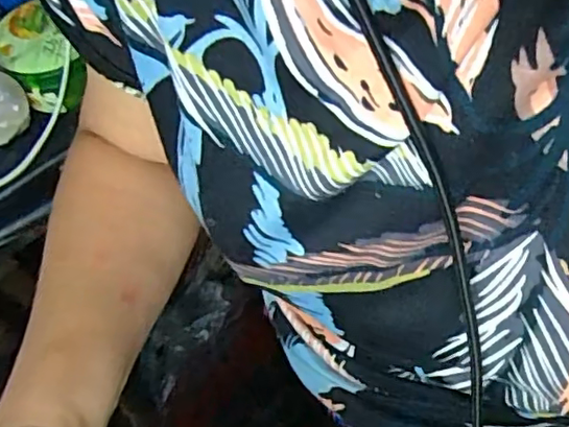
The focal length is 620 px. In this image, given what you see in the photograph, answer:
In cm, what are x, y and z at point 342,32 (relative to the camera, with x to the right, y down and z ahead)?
(1.9, -5.7, 19.5)

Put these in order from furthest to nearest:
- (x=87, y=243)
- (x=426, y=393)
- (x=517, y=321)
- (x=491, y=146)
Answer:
(x=87, y=243) > (x=426, y=393) > (x=517, y=321) > (x=491, y=146)

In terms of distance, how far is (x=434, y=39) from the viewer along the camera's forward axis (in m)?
0.174

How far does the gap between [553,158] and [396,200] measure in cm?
6.3

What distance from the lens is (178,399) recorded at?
0.551m

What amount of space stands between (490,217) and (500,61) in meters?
0.066

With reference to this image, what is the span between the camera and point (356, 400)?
0.368m

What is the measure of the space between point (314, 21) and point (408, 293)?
0.420 feet

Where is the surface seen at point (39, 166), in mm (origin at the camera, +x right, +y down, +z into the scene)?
(-217, -42, 595)

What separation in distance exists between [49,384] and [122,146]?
0.463 ft

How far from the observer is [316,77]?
0.214 metres

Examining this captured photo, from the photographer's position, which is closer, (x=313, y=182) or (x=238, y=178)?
(x=313, y=182)

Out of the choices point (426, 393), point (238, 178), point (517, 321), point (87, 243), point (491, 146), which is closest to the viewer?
point (491, 146)

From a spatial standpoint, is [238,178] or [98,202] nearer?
[238,178]

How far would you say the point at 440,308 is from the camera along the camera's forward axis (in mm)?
261

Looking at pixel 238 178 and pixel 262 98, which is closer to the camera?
pixel 262 98

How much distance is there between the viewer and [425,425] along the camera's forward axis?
33.4 centimetres

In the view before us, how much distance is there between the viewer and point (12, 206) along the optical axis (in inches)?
23.40

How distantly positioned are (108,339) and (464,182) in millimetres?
209

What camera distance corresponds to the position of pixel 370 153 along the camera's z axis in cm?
21.2

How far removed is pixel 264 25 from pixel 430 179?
0.254 ft

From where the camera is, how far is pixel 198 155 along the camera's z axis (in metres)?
0.265

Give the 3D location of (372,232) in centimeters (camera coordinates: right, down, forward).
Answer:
(3.5, 0.7, 24.3)
